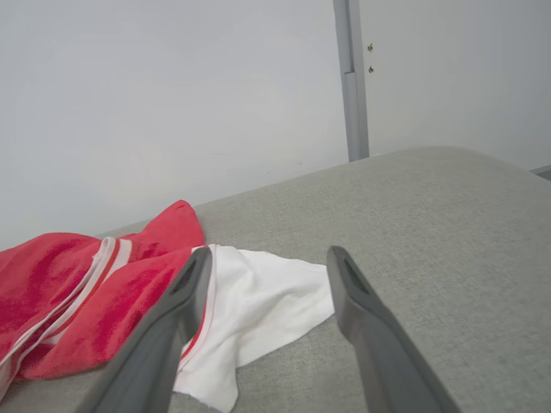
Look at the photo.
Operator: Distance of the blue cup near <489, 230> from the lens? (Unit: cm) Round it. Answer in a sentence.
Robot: I can't find the blue cup in this picture.
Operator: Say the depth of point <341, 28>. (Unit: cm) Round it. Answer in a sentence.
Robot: From where the picture was taken, point <341, 28> is about 52cm away.
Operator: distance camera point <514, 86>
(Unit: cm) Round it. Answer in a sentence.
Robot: In this image, the depth of point <514, 86> is roughly 66cm.
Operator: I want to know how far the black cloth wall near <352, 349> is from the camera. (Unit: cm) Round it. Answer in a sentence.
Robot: I can't spot any black cloth wall.
